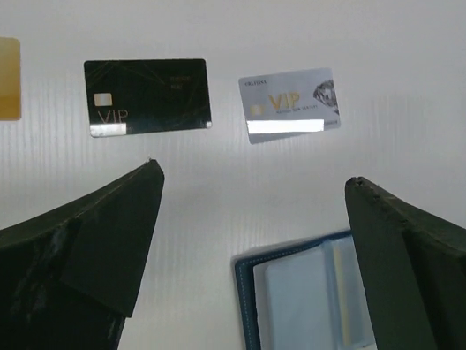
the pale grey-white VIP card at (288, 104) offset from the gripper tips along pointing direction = 12.8 cm.
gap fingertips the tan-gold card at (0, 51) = 19.6 cm.
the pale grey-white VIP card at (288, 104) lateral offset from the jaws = Right: 2.5 cm.
